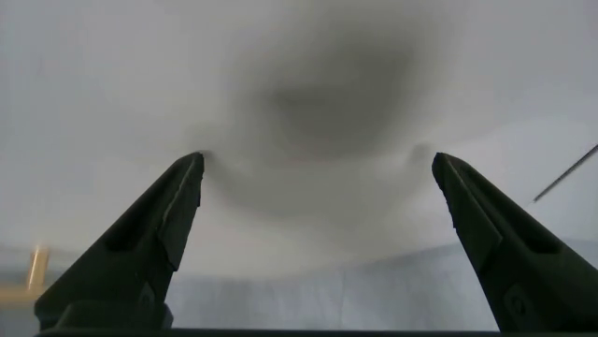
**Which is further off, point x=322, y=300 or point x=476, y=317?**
point x=322, y=300

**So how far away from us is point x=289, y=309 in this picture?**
0.718 m

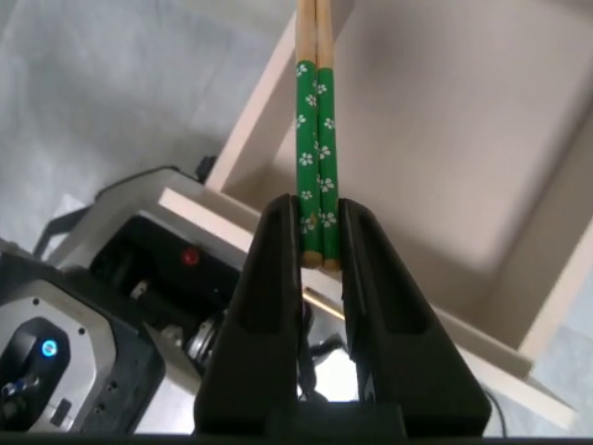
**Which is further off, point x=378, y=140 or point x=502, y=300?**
point x=378, y=140

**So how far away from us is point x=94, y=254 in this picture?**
0.706 m

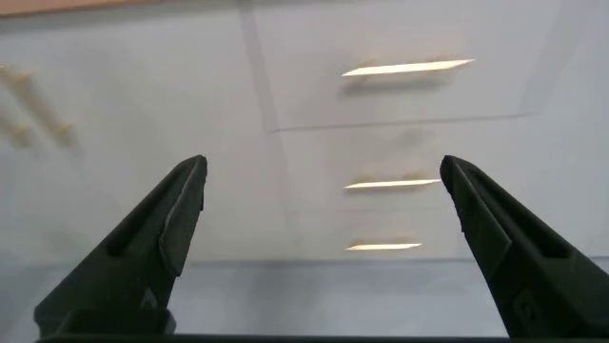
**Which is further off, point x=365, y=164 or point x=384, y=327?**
point x=384, y=327

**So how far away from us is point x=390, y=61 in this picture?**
0.434 m

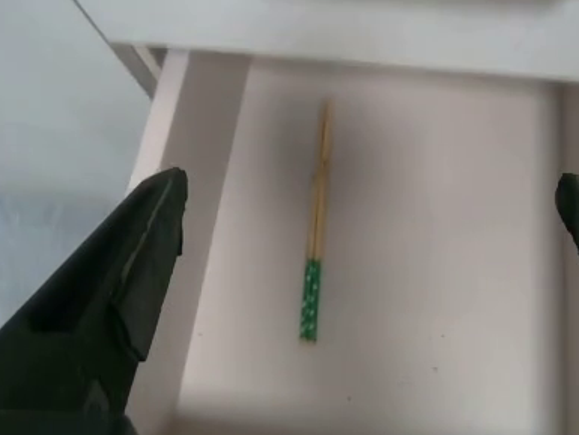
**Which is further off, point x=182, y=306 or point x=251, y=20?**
point x=182, y=306

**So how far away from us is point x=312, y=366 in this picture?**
0.420 m

